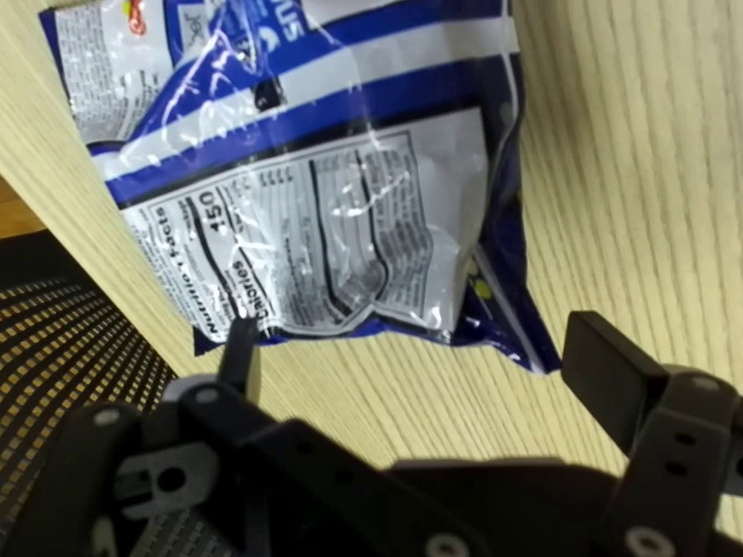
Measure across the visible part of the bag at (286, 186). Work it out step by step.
Actual size ≈ 12.1 cm
Opposite edges: (108, 186), (519, 186)
Apparent size = 519 − 108 = 411 px
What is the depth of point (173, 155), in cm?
16.0
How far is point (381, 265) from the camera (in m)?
0.134
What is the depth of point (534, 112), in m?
0.163
